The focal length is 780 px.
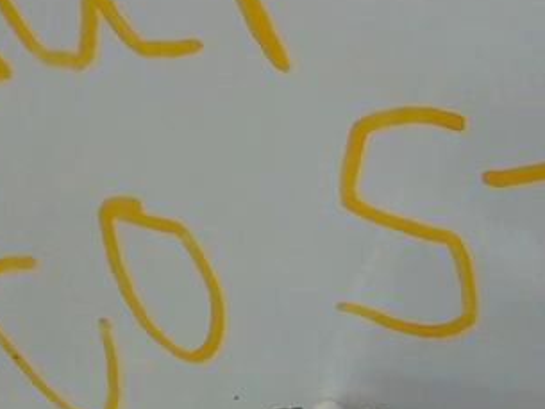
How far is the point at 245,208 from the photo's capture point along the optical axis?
0.569 ft

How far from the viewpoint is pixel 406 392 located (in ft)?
0.604

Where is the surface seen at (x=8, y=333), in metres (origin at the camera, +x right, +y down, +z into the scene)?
(-0.068, 0.034, 0.204)

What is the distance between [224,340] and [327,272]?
34 millimetres

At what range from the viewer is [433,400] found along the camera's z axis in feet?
0.601

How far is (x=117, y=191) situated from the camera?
0.589ft

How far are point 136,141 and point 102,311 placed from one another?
4.7 centimetres

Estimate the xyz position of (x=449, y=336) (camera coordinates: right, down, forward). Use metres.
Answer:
(0.041, 0.031, 0.175)

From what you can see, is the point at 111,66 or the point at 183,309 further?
the point at 183,309

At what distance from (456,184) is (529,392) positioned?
0.056 metres

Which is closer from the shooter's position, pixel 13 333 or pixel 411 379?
pixel 411 379

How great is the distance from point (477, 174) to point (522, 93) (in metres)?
0.018

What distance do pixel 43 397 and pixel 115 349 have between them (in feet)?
0.096

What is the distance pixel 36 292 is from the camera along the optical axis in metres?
0.197

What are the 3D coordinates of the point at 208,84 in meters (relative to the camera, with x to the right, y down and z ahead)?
(-0.013, -0.024, 0.164)

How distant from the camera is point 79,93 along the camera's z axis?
172 millimetres

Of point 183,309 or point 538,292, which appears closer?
point 538,292

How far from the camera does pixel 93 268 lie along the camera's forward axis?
7.48 inches

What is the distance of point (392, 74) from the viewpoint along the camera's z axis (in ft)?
0.503

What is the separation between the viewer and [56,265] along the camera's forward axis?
19.2 cm

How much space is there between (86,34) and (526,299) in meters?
0.108
